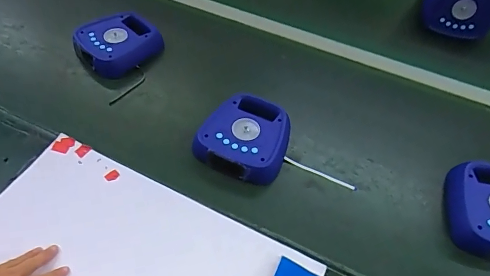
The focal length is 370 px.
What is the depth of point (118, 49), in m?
0.80
